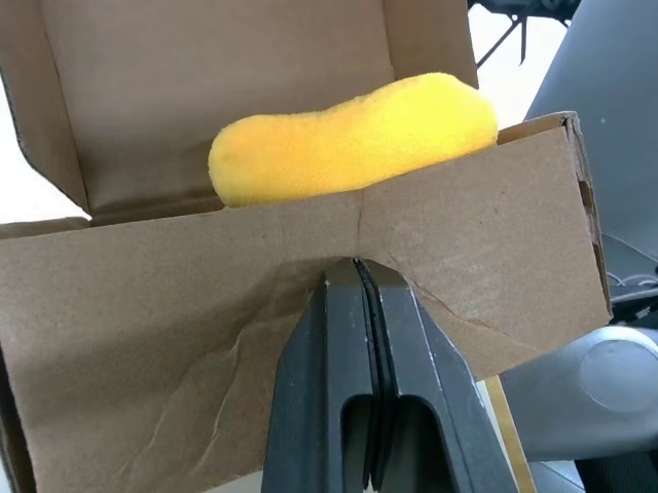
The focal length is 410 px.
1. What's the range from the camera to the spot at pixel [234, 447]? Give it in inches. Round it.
4 inches
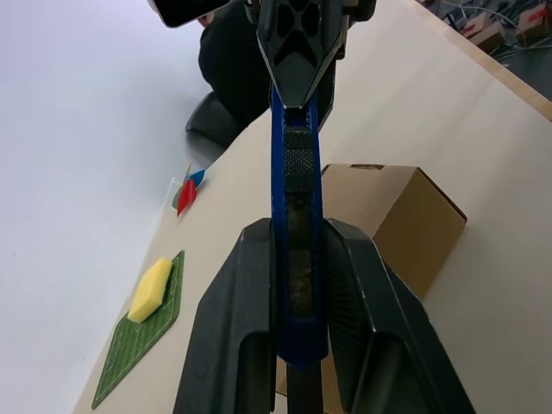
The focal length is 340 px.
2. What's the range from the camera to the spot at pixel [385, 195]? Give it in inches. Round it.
8 inches
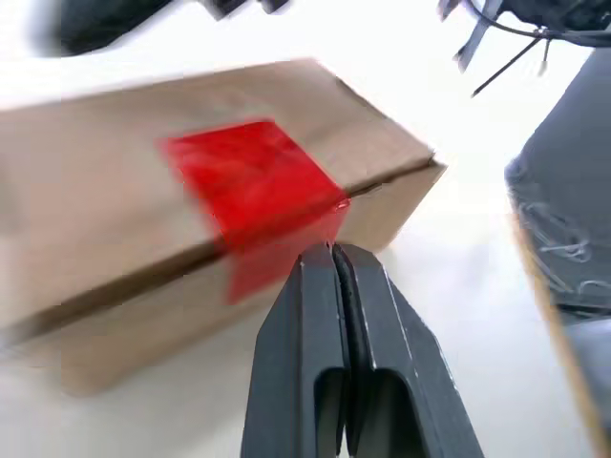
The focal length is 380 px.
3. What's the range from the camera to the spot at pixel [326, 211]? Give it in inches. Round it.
4 inches
